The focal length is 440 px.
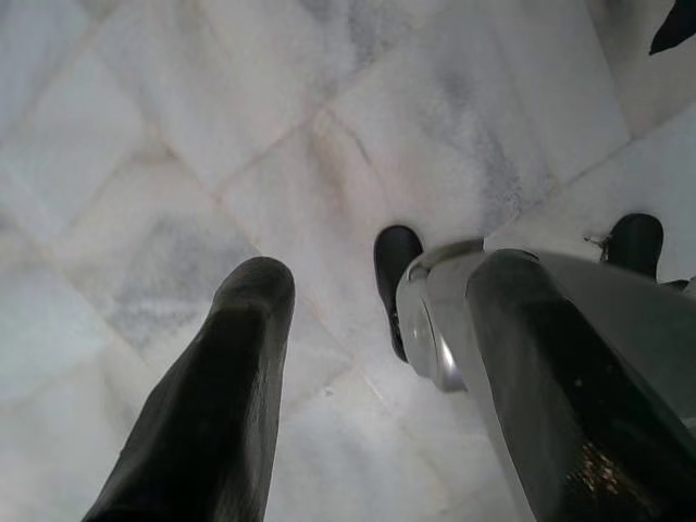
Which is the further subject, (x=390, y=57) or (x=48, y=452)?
(x=48, y=452)

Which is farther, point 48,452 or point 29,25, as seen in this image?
point 48,452

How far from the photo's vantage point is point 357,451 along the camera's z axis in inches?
25.19

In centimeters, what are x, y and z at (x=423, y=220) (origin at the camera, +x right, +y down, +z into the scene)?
(10.0, -5.7, 59.0)

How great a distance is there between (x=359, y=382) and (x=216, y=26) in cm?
51.4

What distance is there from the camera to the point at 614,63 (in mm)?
552

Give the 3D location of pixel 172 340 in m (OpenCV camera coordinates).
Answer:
(-0.254, 0.113, 0.627)

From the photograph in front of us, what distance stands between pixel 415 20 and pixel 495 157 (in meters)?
0.202

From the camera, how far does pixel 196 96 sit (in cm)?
57.8

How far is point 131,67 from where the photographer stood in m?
0.574

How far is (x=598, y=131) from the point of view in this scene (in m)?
0.564

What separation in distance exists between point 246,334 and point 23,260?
2.319 ft

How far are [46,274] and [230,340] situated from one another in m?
0.688

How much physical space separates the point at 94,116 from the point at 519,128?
56.5cm

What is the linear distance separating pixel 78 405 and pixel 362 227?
49.7cm

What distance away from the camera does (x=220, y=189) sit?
0.595 metres

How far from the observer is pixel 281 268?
0.327ft

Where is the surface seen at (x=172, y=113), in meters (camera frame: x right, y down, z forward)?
(-0.236, -0.198, 0.582)

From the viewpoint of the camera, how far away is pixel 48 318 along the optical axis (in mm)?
628

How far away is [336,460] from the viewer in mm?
643
